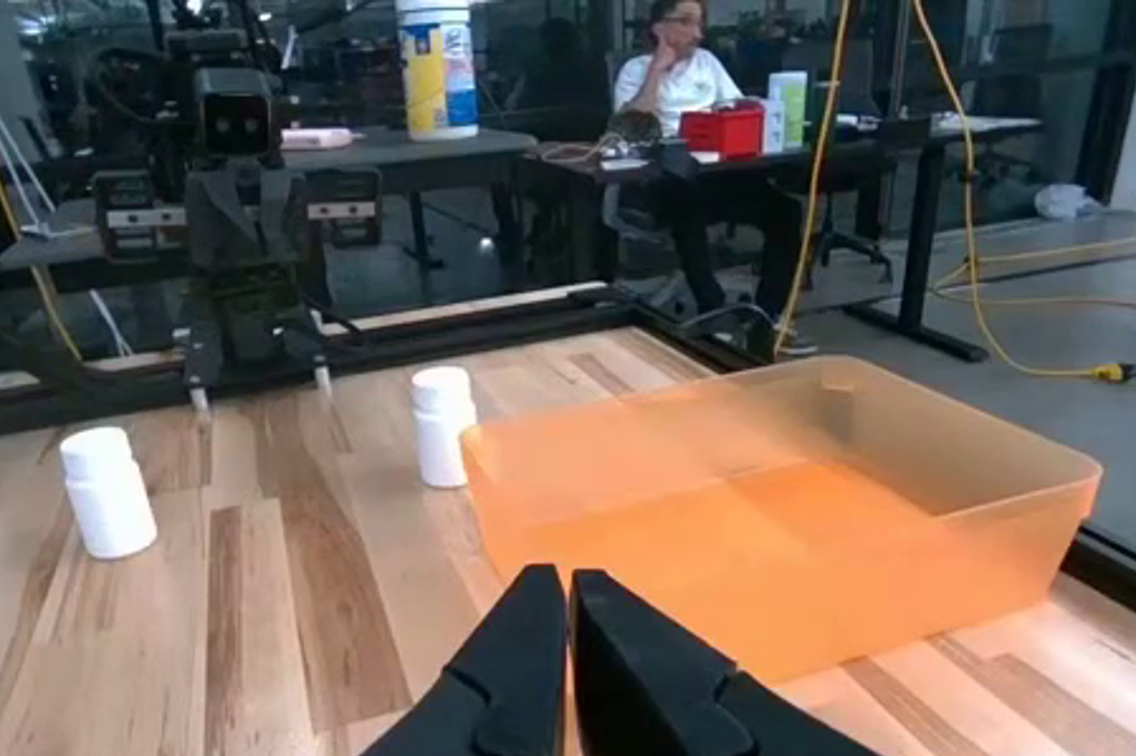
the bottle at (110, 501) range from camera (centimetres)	48
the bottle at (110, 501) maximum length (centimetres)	7
